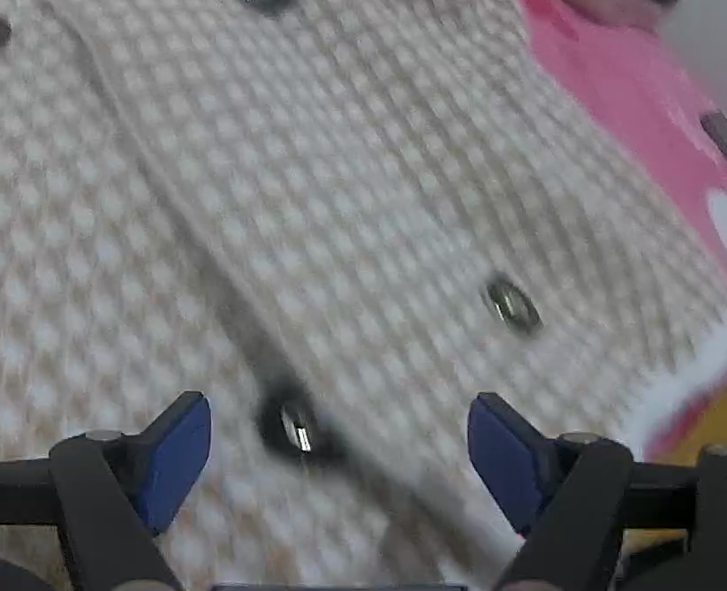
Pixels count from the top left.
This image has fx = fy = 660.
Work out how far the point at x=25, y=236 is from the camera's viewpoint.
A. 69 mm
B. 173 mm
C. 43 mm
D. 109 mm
B

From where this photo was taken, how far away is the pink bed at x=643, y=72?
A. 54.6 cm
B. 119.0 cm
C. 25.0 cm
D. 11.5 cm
A

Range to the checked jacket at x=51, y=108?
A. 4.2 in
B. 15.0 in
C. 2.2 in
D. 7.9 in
D

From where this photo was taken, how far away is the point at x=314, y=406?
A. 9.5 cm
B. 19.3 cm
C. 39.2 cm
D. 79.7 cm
B

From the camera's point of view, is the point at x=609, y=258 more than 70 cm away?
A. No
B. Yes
A

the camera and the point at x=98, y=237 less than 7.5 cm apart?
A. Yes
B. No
B

